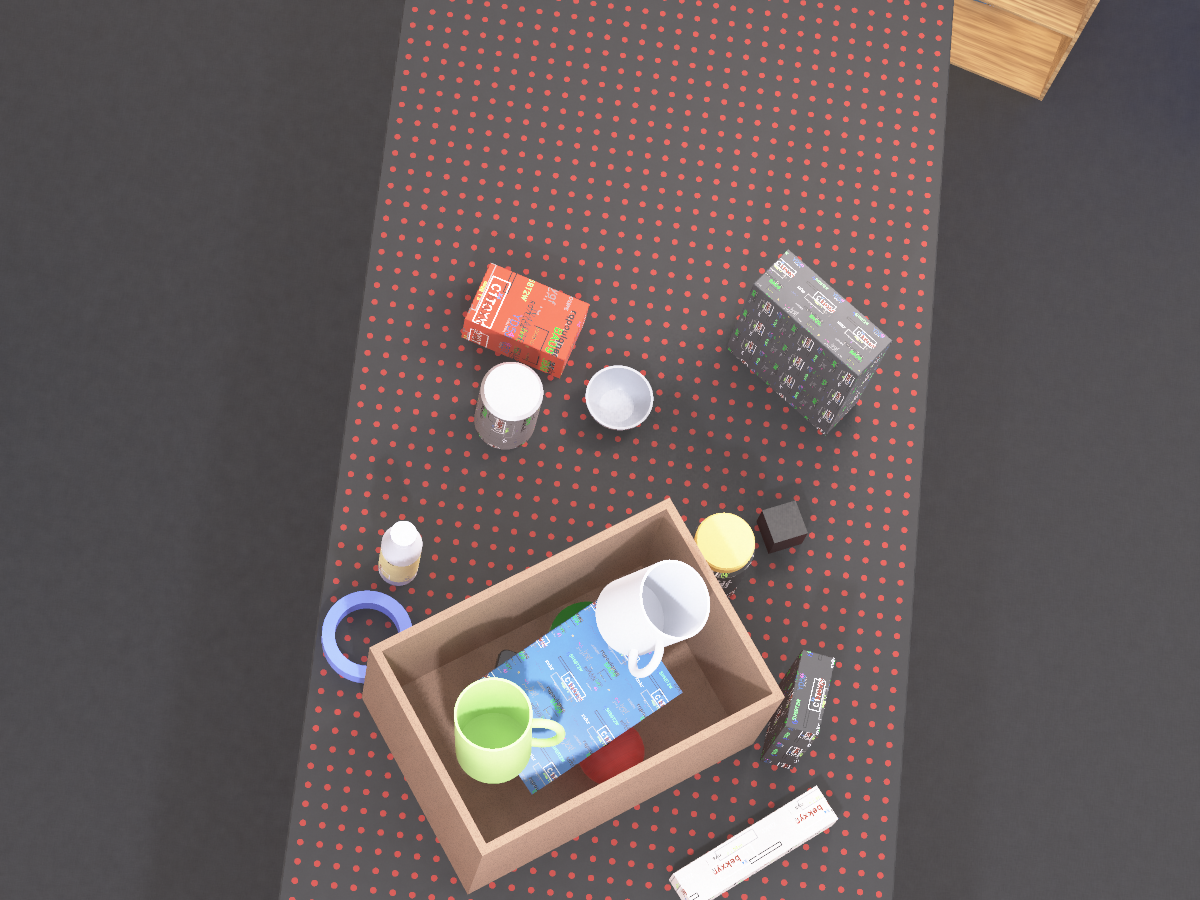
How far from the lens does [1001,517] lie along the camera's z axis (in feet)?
14.37

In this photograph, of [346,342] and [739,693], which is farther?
[346,342]

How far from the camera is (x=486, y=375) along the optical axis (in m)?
3.46

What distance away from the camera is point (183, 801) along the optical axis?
161.56 inches

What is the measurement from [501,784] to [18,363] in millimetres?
1250

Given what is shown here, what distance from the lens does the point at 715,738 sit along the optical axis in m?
3.27

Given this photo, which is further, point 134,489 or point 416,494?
point 134,489

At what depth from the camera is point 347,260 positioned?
4.40 m

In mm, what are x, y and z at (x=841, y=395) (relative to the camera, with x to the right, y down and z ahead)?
(285, -64, 3480)

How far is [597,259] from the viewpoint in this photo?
3644mm

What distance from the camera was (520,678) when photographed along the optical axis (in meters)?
3.31

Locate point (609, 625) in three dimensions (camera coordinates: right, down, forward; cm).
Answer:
(1.1, 19.5, 327.6)

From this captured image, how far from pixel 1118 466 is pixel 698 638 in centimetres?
121.2

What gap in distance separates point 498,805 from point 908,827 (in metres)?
0.99

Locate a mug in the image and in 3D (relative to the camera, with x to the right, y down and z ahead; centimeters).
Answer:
(652,611), at (5.9, 18.2, 333.2)

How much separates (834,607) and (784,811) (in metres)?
0.27

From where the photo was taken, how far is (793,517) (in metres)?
3.52

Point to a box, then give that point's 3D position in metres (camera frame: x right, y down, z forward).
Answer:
(524, 320), at (-0.090, -0.155, 3.540)

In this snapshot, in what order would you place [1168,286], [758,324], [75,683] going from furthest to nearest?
[1168,286]
[75,683]
[758,324]
